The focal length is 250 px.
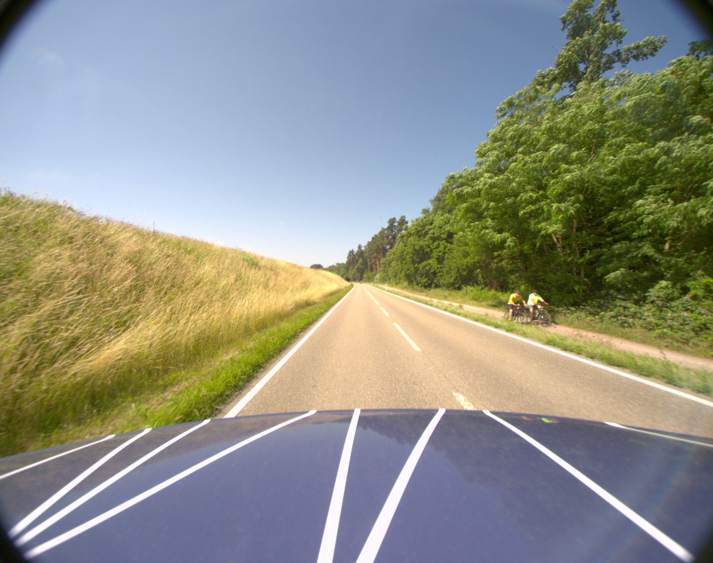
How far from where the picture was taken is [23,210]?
25.0 ft

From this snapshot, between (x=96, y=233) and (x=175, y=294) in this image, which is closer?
(x=175, y=294)

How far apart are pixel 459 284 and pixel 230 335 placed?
2930 centimetres

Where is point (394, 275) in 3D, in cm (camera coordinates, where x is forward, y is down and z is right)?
(7596, -285, 1108)

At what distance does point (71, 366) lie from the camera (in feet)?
11.9

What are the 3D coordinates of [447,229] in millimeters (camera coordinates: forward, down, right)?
(35960, -7790, 12843)

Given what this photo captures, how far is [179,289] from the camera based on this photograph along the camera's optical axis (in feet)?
25.9

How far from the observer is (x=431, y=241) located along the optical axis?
3833 cm

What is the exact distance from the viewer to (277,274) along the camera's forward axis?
2319 cm

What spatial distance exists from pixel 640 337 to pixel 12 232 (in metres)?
19.5

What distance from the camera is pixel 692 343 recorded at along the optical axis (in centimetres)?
792

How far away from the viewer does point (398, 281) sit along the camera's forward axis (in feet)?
242

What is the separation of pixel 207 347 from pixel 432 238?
35.4 meters

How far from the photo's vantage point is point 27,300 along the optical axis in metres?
4.57

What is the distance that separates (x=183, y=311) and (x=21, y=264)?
10.2ft

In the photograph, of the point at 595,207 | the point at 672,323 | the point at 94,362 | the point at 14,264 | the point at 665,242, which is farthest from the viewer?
the point at 595,207

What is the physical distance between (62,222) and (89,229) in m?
0.64

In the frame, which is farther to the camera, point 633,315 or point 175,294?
point 633,315

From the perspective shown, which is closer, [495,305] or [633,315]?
[633,315]

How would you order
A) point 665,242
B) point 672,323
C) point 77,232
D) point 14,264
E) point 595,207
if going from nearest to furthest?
1. point 14,264
2. point 77,232
3. point 672,323
4. point 665,242
5. point 595,207

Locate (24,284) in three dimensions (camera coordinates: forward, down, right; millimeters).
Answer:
(4697, 5, -6251)

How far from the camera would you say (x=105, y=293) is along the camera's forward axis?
628cm

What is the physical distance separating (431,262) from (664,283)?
91.4 ft
